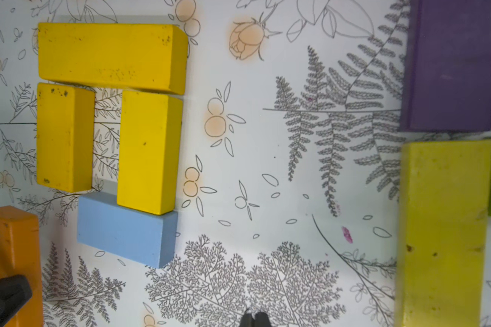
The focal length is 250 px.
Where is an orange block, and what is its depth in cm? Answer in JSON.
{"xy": [9, 224], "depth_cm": 13.8}
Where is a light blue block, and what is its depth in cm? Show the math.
Location: (132, 234)
Edges: (78, 216), (174, 242)
Span in the image = √((174 − 78)² + (242 − 216)²) = 99 px
Physical span ≈ 6.2 cm
Distance = focal length × physical span / span in the image = 250 × 6.2 / 99 = 15.7 cm
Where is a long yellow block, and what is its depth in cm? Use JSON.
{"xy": [445, 169], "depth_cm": 10.2}
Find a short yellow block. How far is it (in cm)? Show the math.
Location: (64, 128)
Edges: (36, 137), (92, 139)
Span in the image = √((92 − 36)² + (139 − 137)²) = 56 px
Physical span ≈ 3.3 cm
Distance = focal length × physical span / span in the image = 250 × 3.3 / 56 = 14.7 cm
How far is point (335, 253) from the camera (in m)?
0.131
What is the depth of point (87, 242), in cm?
15.6
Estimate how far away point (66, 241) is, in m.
0.182
